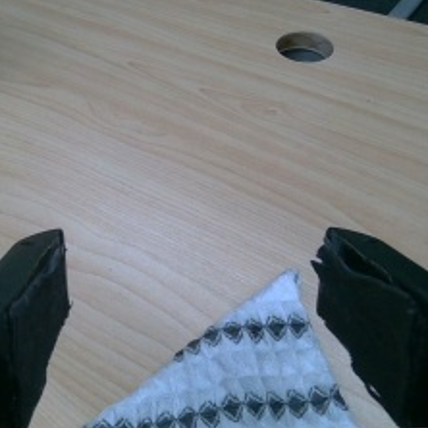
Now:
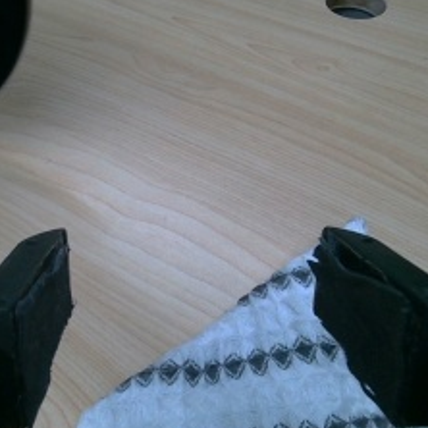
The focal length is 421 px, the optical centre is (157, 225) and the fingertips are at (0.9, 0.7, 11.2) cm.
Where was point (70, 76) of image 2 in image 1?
[26, 124]
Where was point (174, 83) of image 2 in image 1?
[125, 130]
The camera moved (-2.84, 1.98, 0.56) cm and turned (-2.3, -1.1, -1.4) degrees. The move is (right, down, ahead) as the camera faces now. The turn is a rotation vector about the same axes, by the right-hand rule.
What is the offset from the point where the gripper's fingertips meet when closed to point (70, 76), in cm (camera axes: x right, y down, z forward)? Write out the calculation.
Same point in image 1: (26, 124)
Lens distortion: small
Corrected for the turn = (26, 124) rotated by (2.3, 1.1, 1.4) degrees = (36, 103)
Disparity in x = 36 - 70 = -34 px
Pixels from centre = 36 - 157 = -121 px
Depth = (focal length · move right - pixels from centre · move ahead) / disparity = (421 · (-2.84) - (-121) · 0.56) / (-34) = (-1195.64 - (-67.76)) / (-34) = -1127.88 / (-34) = 33.2 cm
Right of the camera ≈ -6.9 cm
Down from the camera ≈ -11.9 cm
Offset = (right, down, depth) - fingertips = (-6.9, -11.9, 33.2) - (0.9, 0.7, 11.2) = (-7.8, -12.6, 22.0) cm
Between the fingers? no
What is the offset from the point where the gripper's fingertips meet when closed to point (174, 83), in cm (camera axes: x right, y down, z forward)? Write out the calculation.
Same point in image 1: (125, 130)
Lens distortion: small
Corrected for the turn = (125, 130) rotated by (2.3, 1.1, 1.4) degrees = (135, 112)
Disparity in x = 135 - 174 = -39 px
Pixels from centre = 135 - 157 = -22 px
Depth = (focal length · move right - pixels from centre · move ahead) / disparity = (421 · (-2.84) - (-22) · 0.56) / (-39) = (-1195.64 - (-12.32)) / (-39) = -1183.32 / (-39) = 30.3 cm
Right of the camera = (x - centre x) · depth / focal length = (174 - 157) · 30.3 / 421 = 1.2 cm
Down from the camera = (y - centre y) · depth / focal length = (83 - 225) · 30.3 / 421 = -10.2 cm
Offset = (right, down, depth) - fingertips = (1.2, -10.2, 30.3) - (0.9, 0.7, 11.2) = (0.3, -10.9, 19.1) cm
Between the fingers? no
